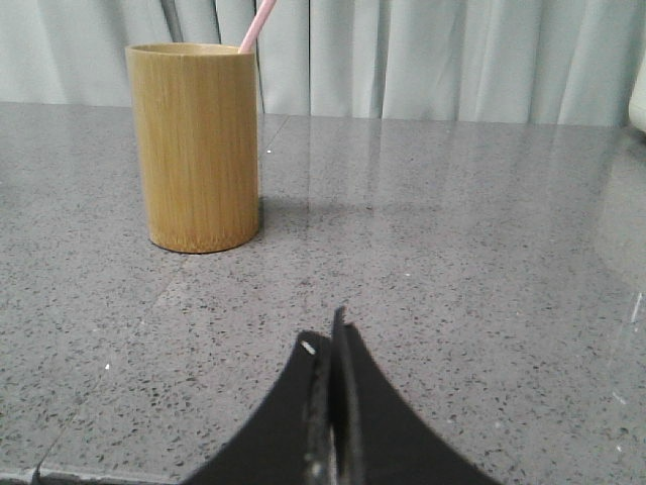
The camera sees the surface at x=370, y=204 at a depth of 43.5 cm.
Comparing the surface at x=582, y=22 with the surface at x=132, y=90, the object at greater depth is the surface at x=582, y=22.
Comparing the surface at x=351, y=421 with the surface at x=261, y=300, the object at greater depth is the surface at x=261, y=300.
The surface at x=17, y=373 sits 23.4 cm from the camera.
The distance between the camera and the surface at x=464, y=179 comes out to 50.2 cm.
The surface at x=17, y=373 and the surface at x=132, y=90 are 17.8 cm apart.
